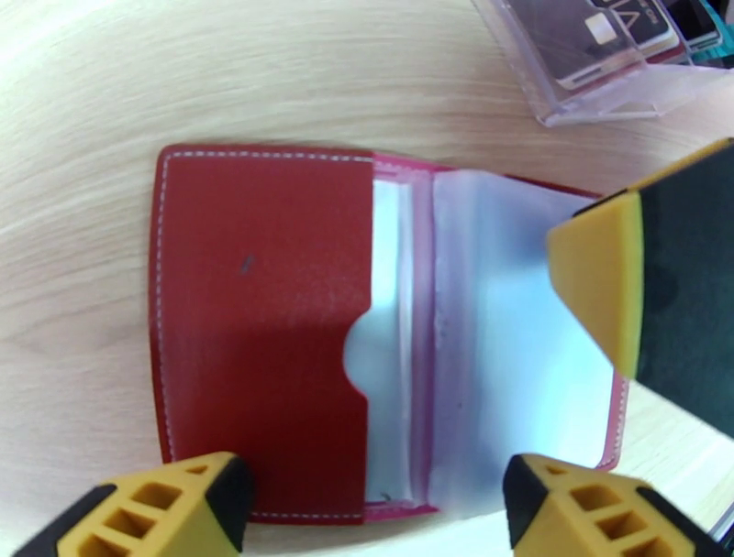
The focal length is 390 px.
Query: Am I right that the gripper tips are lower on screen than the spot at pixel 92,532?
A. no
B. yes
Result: A. no
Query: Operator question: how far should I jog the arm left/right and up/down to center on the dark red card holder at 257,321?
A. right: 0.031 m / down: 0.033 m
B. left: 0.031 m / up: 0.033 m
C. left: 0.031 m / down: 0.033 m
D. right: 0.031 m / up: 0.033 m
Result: B. left: 0.031 m / up: 0.033 m
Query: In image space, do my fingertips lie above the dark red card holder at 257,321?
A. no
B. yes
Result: A. no
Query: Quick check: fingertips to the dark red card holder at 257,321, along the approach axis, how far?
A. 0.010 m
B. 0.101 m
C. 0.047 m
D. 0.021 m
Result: D. 0.021 m
